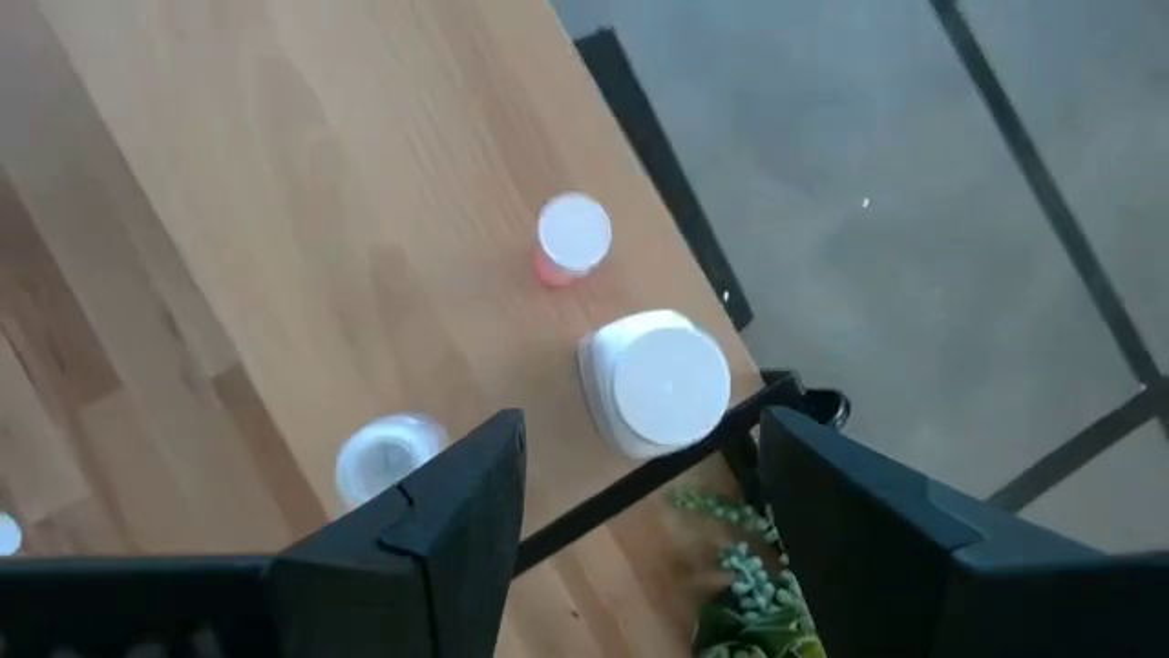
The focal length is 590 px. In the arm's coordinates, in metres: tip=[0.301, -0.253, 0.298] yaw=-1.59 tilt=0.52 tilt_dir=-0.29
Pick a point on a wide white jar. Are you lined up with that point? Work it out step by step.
Wide white jar: at (652, 382)
Spot straight below the gripper: (566, 418)
Gap right in the image ≈ 0.019 m
Gap up in the image ≈ 0.012 m
Image right, in the arm's axes = (cos(yaw), sin(yaw)) = (cos(-1.59), sin(-1.59)) = (-0.019, -1.000)
Image up, in the arm's axes = (-sin(yaw), cos(yaw)) = (1.000, -0.019)
Move = gap right * image right + gap up * image up = 0.019 * (-0.019, -1.000) + 0.012 * (1.000, -0.019) = (0.012, -0.019) m
Target = tip + move = (0.301, -0.253) + (0.012, -0.019) = (0.313, -0.272) m
Distance to move = sqrt(0.012^2 + (-0.019)^2) = 0.022 m
Lined up (within 0.02 m)? 0.022 >= 0.02, so no
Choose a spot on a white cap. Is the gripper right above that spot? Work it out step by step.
White cap: at (570, 238)
Spot straight below the gripper: (566, 418)
Gap right in the image ≈ -0.005 m
Gap up in the image ≈ 0.064 m
Image right, in the arm's axes = (cos(yaw), sin(yaw)) = (cos(-1.59), sin(-1.59)) = (-0.019, -1.000)
Image up, in the arm's axes = (-sin(yaw), cos(yaw)) = (1.000, -0.019)
Move = gap right * image right + gap up * image up = -0.005 * (-0.019, -1.000) + 0.064 * (1.000, -0.019) = (0.064, 0.004) m
Target = tip + move = (0.301, -0.253) + (0.064, 0.004) = (0.365, -0.249) m
Distance to move = sqrt(0.064^2 + 0.004^2) = 0.064 m
Lined up (within 0.02 m)? 0.064 >= 0.02, so no
